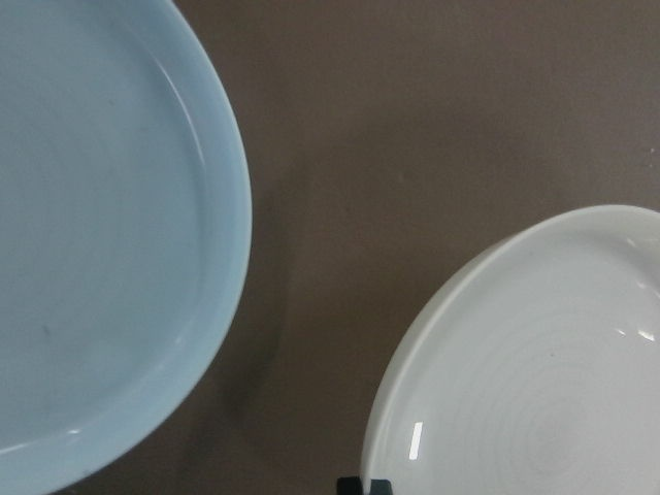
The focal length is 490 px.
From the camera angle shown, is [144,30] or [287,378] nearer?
[144,30]

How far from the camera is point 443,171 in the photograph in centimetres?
22.7

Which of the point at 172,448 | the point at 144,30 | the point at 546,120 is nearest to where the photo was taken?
the point at 144,30

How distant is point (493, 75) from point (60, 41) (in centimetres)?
18.1

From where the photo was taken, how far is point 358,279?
22.0 centimetres

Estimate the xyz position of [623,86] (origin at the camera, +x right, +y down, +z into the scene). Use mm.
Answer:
(157, -91, 259)

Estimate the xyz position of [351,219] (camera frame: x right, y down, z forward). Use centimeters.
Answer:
(1.0, -1.7, 21.5)

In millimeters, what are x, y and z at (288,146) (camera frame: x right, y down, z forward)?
(-17, -45, 201)

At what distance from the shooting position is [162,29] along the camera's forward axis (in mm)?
167

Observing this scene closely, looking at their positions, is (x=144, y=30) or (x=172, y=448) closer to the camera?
(x=144, y=30)

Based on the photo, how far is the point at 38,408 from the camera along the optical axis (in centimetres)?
17.9

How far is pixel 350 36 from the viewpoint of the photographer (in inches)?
7.97

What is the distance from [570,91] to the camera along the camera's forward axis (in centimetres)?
24.7

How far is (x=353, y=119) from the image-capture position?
8.21 inches

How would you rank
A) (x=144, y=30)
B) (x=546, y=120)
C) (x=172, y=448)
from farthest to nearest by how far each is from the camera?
(x=546, y=120) > (x=172, y=448) > (x=144, y=30)

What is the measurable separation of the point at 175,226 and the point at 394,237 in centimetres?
9.6

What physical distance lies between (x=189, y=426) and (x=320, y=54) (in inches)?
6.46

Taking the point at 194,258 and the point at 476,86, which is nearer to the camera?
the point at 194,258

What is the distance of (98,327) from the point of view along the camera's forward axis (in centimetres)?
18.2

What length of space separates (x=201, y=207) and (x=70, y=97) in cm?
5.7

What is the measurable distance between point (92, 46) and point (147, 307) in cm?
9.5

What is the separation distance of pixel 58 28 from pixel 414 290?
174mm

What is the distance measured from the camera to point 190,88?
0.176 meters
